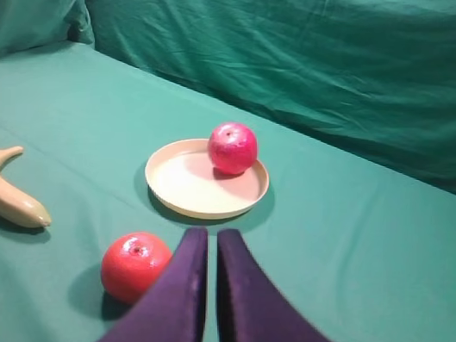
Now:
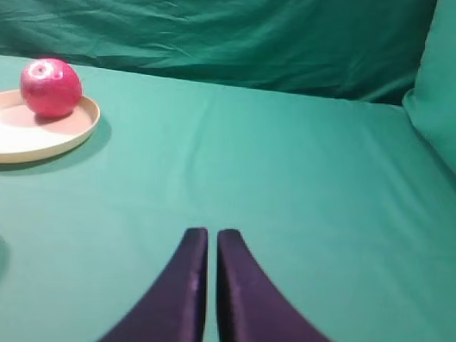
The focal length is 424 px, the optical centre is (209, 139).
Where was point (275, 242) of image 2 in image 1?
out of view
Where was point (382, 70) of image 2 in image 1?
out of view
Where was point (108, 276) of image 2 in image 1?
out of view
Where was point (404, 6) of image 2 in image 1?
out of view
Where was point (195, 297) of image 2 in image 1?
on the gripper
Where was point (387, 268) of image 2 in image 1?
out of view
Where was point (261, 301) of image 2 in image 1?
on the gripper
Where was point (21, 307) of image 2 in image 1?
out of view
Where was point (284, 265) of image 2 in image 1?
out of view
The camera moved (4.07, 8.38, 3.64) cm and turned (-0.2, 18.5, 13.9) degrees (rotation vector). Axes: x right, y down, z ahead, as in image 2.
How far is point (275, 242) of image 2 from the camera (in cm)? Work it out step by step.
In image 1: out of view, so can't triangulate
Estimated depth: about 34.3 cm
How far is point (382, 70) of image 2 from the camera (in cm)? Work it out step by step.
In image 1: out of view, so can't triangulate
Estimated depth: about 62.7 cm
